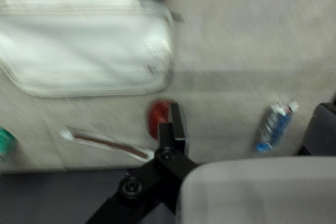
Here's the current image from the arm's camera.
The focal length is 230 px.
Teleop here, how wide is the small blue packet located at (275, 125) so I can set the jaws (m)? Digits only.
0.047
